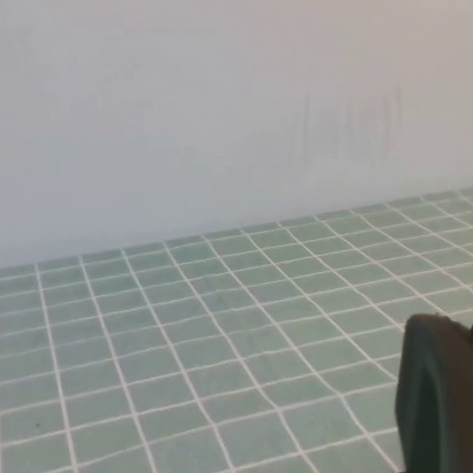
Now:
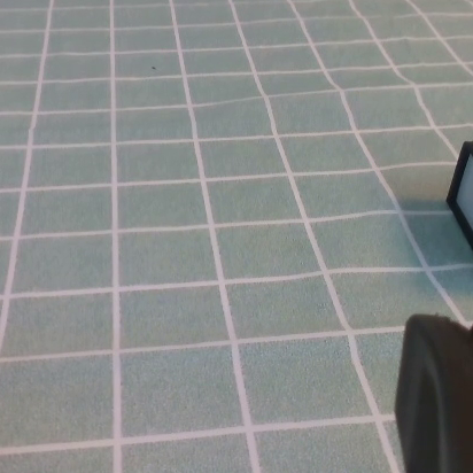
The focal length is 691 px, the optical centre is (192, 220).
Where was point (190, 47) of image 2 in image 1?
[71, 393]
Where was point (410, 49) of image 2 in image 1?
[269, 365]
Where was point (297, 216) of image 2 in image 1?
out of view
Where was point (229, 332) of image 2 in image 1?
out of view
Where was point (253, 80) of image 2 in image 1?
[133, 424]
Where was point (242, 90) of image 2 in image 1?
[124, 437]
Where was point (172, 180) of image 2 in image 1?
out of view
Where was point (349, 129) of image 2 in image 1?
[226, 469]
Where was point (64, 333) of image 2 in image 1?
out of view
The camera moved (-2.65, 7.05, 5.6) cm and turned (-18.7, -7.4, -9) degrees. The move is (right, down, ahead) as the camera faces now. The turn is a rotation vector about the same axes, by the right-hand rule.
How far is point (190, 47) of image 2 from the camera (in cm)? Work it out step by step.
Match in image 1: (71, 393)
Lens distortion: small
With the camera's turn undone = (71, 393) rotated by (18.7, 7.4, 9) degrees = (157, 150)
Shift in y = 150 - 47 = 103 px
Pixels from centre = 150 - 220 = -70 px
Depth = (focal length · move down - pixels from centre · move ahead) / shift = (691 · 7.05 - (-70) · 5.6) / 103 = (4871.55 - (-392)) / 103 = 5263.55 / 103 = 51.1 cm
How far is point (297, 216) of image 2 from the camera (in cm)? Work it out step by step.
Match in image 1: out of view, so can't triangulate
Depth ≈ 35.5 cm
